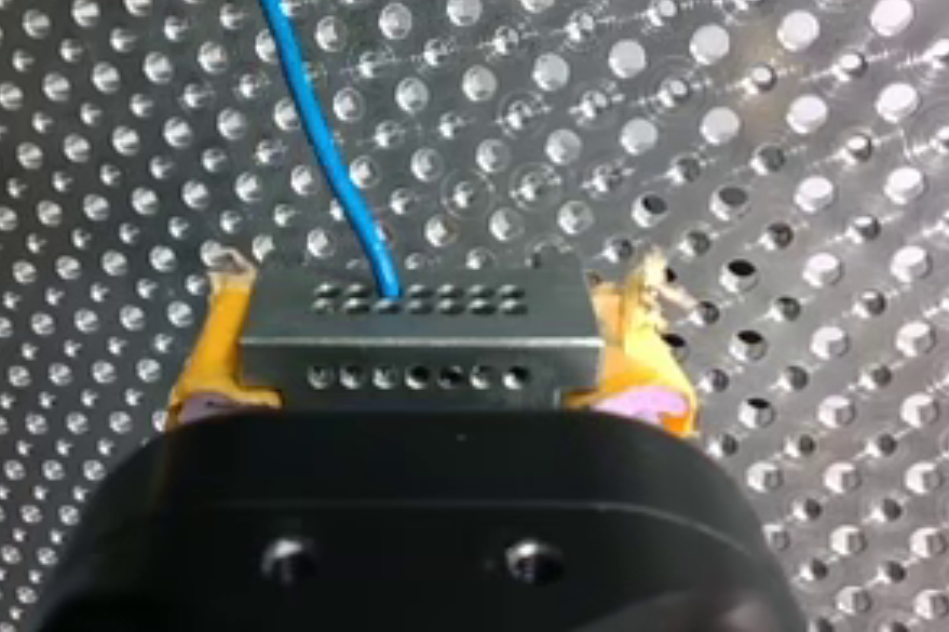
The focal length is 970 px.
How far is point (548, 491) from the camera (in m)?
0.080
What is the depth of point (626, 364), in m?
0.120
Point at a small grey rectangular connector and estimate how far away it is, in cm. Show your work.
Position in the image: (487, 341)
Endpoints: (244, 344), (597, 332)
Size in pixels = sqrt((597 - 244)^2 + (344 - 332)^2) = 353 px
True size ≈ 4.2 cm
Depth = focal length * true size / size in pixels = 970 * 4.2 / 353 = 11.5 cm
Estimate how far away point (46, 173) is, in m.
0.327
